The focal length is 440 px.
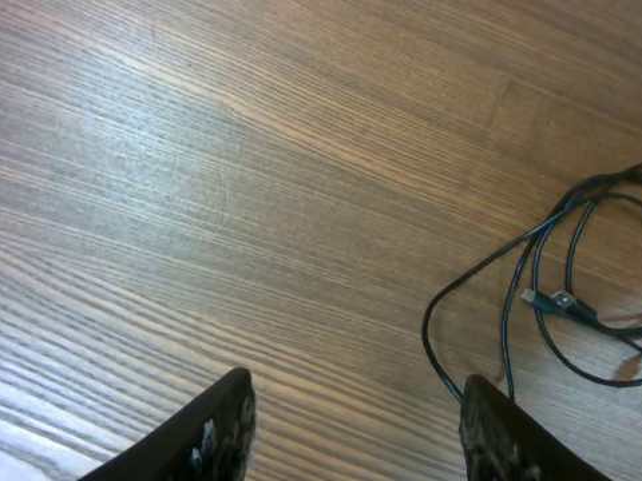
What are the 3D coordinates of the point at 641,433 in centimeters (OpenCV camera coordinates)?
(22.7, 13.7, 28.4)

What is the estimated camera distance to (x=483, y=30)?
0.283 metres

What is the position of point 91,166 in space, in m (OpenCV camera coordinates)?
(-0.136, -0.044, 0.272)

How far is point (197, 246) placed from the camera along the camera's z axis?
0.274m

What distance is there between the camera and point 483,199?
0.281 meters

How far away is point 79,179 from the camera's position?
10.71 inches

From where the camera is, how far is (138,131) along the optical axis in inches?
10.77

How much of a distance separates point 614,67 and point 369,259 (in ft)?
0.730

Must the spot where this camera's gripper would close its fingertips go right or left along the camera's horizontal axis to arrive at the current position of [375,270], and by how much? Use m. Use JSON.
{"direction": "right", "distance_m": 0.027}

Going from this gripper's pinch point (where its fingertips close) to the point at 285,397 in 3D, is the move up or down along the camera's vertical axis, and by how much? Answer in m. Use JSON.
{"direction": "down", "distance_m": 0.065}

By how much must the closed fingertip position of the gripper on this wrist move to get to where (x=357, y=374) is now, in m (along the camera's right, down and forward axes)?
(0.015, 0.052, 0.182)

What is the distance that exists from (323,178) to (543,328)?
0.588 ft

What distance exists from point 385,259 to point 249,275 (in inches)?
3.41

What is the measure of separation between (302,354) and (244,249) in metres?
0.076

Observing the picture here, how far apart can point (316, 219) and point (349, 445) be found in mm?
146

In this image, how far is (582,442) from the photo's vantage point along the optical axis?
28.2 cm

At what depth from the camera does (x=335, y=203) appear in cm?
27.8

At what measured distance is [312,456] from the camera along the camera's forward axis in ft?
0.902

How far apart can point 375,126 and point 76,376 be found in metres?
0.237

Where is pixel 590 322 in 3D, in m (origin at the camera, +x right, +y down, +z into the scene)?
(0.187, 0.057, 0.282)

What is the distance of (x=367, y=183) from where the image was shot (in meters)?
0.279

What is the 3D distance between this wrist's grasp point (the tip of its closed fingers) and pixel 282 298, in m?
0.184
